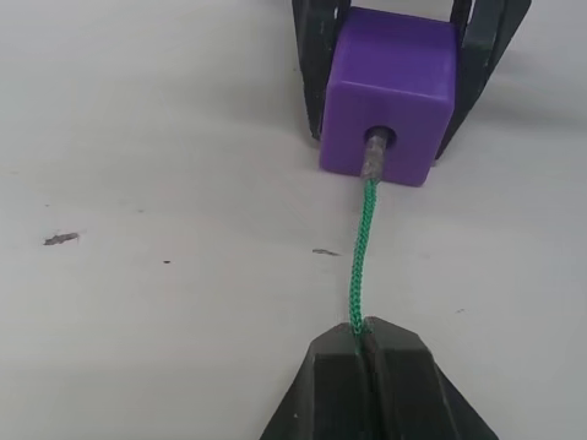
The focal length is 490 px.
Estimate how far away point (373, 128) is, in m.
0.11
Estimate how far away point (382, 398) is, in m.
0.07
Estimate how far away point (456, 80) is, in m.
0.11
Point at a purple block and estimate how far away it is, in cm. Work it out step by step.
Location: (393, 61)
Edge pixels: (327, 86), (453, 108)
Span in the image = √((453 − 327)² + (108 − 86)²) = 128 px
Physical span ≈ 2.7 cm
Depth = focal length × physical span / span in the image = 490 × 2.7 / 128 = 10.3 cm
